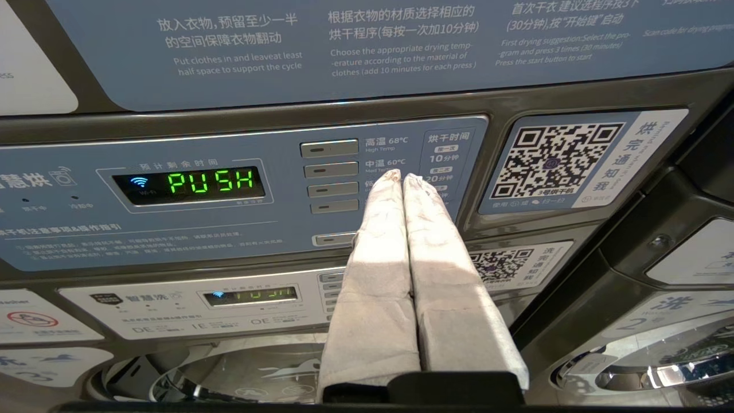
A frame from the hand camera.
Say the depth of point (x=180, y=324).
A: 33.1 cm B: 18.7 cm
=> A
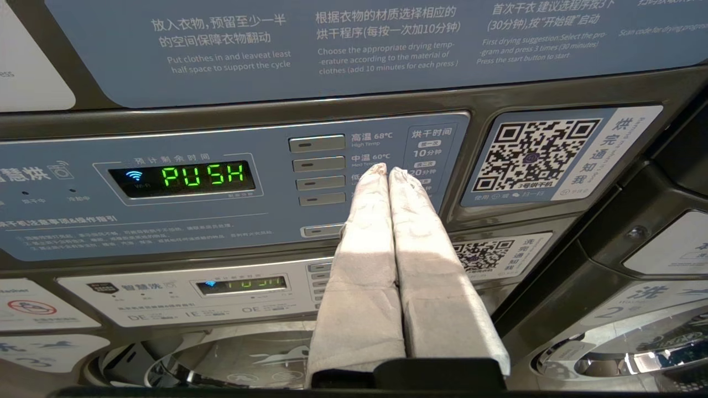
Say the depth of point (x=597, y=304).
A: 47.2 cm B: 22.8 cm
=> A
